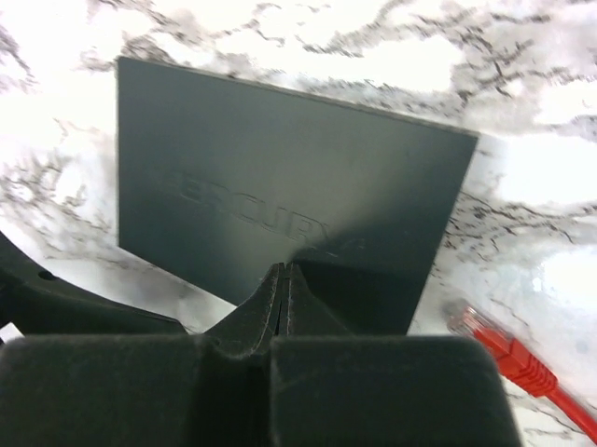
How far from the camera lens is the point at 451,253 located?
5.76 inches

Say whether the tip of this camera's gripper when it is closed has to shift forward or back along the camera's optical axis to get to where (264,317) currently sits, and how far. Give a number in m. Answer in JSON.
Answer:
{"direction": "back", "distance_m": 0.058}

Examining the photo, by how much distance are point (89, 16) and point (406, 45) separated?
0.579 feet

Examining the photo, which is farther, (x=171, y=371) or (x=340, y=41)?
(x=340, y=41)

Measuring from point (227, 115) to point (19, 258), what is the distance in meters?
0.143

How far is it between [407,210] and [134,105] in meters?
0.130

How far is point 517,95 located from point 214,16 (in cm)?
13.1

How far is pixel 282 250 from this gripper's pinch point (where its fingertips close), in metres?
0.010

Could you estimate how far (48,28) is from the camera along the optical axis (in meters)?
0.218

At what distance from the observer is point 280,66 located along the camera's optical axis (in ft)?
0.518

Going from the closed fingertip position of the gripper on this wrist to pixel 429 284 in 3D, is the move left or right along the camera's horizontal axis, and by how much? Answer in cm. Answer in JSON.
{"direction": "right", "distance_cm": 6.0}

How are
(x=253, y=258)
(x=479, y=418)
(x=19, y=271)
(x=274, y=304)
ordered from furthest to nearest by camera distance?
(x=19, y=271) > (x=253, y=258) > (x=274, y=304) > (x=479, y=418)

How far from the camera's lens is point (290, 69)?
0.156 m

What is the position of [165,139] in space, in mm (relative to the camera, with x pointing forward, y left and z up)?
(164, 61, 39)

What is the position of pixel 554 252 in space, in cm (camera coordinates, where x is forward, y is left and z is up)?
(13.0, -9.1, -1.0)

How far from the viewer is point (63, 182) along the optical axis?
0.828 ft

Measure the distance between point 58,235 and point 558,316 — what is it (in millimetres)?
313

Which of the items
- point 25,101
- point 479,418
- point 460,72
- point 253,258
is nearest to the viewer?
point 479,418

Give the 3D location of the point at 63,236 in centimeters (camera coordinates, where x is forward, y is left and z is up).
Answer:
(27.0, 17.7, -0.8)

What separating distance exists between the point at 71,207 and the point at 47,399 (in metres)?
0.268

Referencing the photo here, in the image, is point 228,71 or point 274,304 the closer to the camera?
point 274,304

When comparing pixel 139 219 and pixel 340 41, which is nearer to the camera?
pixel 340 41

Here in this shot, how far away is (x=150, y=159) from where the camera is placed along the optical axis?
17.2 cm

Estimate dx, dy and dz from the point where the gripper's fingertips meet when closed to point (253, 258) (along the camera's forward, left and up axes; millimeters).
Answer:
(10, 15, 5)

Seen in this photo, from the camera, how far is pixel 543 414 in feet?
0.481

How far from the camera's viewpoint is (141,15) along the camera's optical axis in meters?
0.184

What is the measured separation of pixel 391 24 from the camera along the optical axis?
0.134 meters
